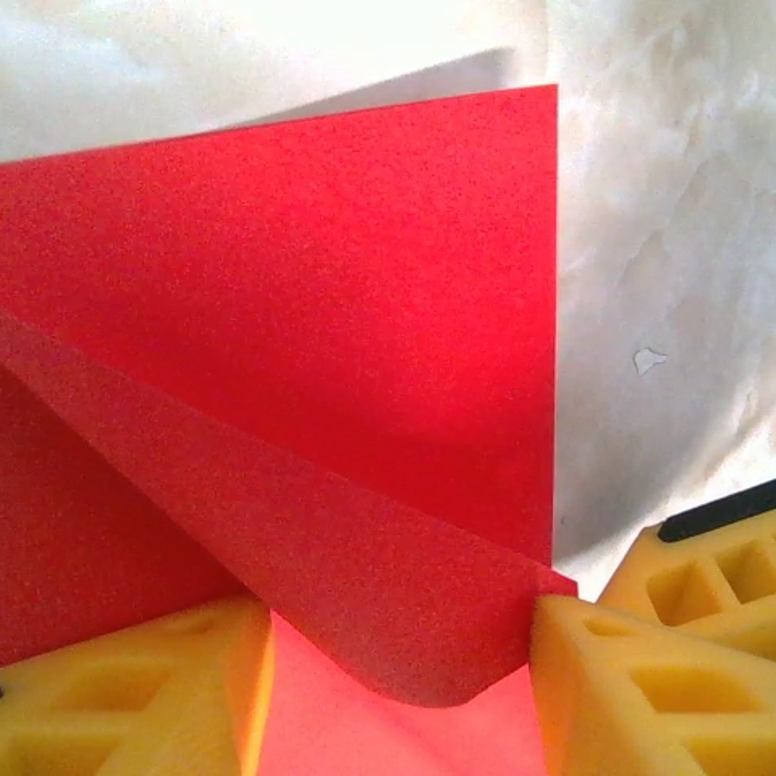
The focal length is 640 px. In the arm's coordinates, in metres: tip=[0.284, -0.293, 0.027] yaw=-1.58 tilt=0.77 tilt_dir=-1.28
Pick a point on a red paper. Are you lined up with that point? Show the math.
Red paper: at (291, 322)
Going straight down, the gripper lands at: (399, 625)
Offset right in the image ≈ -0.009 m
Offset up in the image ≈ 0.045 m
Image right, in the arm's axes = (cos(yaw), sin(yaw)) = (cos(-1.58), sin(-1.58)) = (-0.009, -1.000)
Image up, in the arm's axes = (-sin(yaw), cos(yaw)) = (1.000, -0.009)
Move = offset right · image right + offset up · image up = -0.009 · (-0.009, -1.000) + 0.045 · (1.000, -0.009) = (0.045, 0.009) m
New position = tip + move = (0.284, -0.293) + (0.045, 0.009) = (0.329, -0.284) m
Distance to move = √(0.045² + 0.009²) = 0.046 m
Lined up (within 0.02 m)? 0.046 ≥ 0.02, so no
